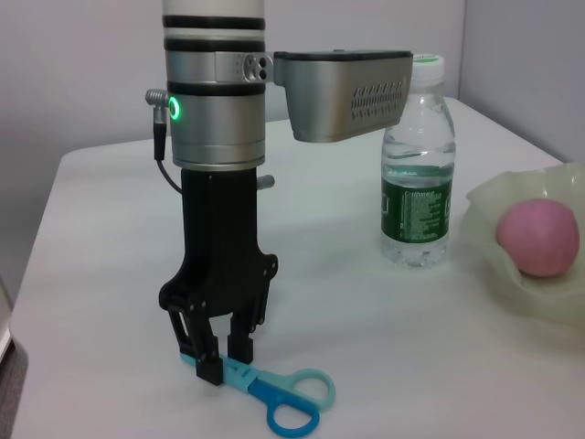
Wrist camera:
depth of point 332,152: 29.2 in
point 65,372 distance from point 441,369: 10.8 in
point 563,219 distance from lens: 17.7 in
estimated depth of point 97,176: 28.2 in
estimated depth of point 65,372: 16.3 in
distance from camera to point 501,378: 15.2 in
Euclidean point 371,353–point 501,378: 3.6 in
